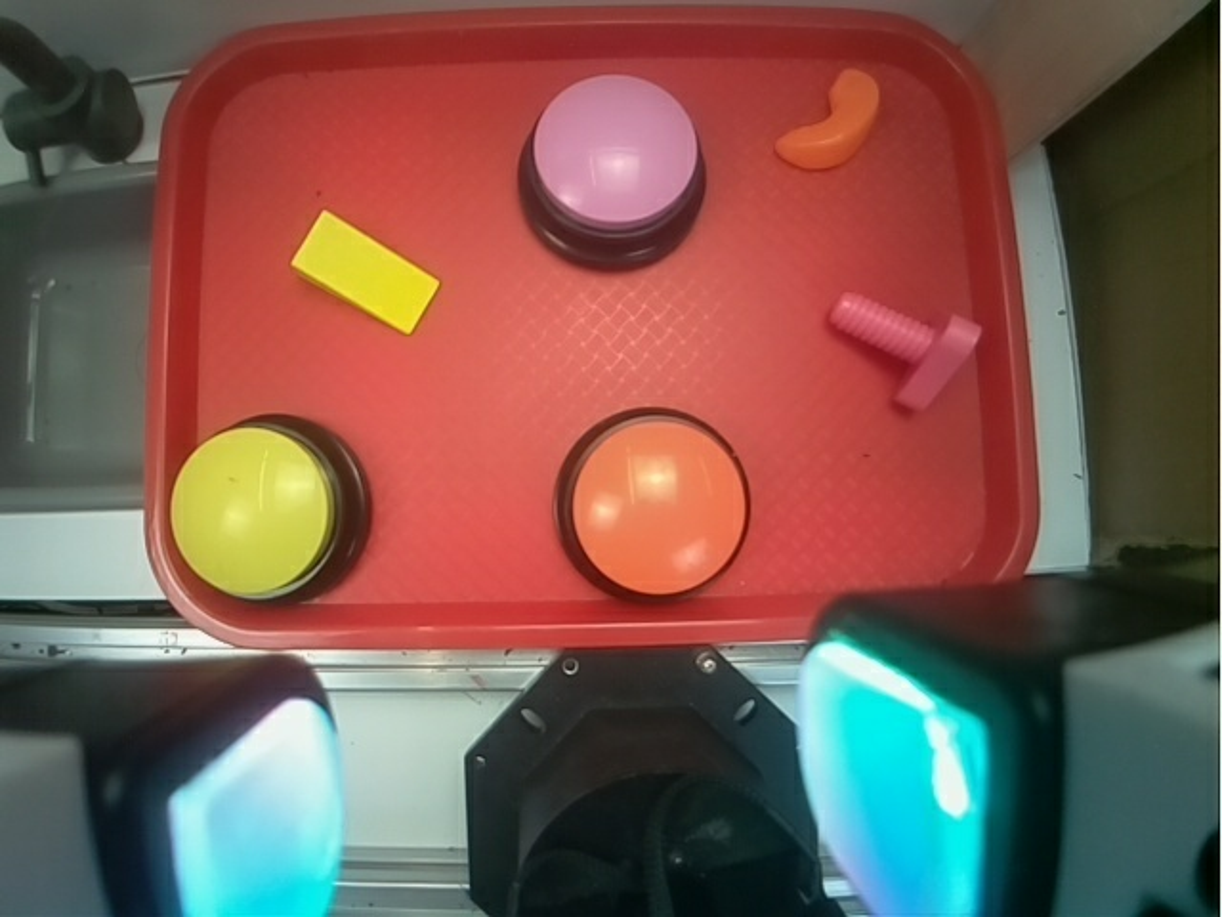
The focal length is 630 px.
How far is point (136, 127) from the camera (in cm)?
31.4
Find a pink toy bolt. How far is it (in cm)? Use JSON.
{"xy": [911, 342], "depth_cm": 28.8}
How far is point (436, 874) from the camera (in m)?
0.293
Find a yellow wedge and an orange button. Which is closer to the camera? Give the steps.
Yellow wedge: pixel (361, 270), depth ≈ 29.3 cm
Orange button: pixel (659, 507), depth ≈ 26.2 cm
Compare the depths: 26.2 < 29.3
Answer: orange button
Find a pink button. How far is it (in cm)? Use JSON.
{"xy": [615, 153], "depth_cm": 27.8}
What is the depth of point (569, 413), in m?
0.303
